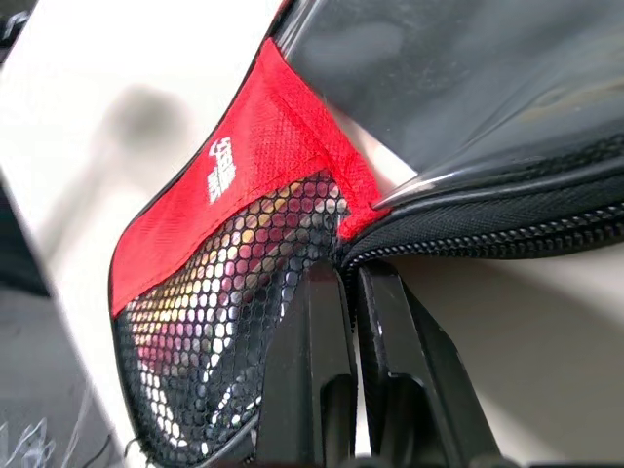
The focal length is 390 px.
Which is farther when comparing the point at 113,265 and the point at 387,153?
the point at 113,265

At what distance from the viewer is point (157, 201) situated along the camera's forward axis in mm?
155

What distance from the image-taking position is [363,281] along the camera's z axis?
7.7cm

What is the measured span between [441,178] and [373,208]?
0.059 feet

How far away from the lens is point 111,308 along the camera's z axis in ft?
0.500

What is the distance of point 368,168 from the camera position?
100 millimetres

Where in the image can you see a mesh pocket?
(215, 323)

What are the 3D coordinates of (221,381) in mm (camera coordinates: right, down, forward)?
(-24, 42, 110)

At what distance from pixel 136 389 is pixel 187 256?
4.8 cm

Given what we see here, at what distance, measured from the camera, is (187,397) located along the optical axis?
0.116 m

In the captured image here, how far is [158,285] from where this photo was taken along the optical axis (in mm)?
134

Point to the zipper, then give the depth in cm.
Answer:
(487, 239), 6.8 cm

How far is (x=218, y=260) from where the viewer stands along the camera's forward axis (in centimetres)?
11.6

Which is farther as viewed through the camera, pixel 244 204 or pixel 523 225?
pixel 244 204

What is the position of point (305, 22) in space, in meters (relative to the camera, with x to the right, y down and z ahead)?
(-0.001, -0.072, 0.131)

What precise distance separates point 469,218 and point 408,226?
12 mm

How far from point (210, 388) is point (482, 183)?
9.1 cm

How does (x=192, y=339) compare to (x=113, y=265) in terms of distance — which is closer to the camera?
(x=192, y=339)

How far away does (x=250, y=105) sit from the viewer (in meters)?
0.126
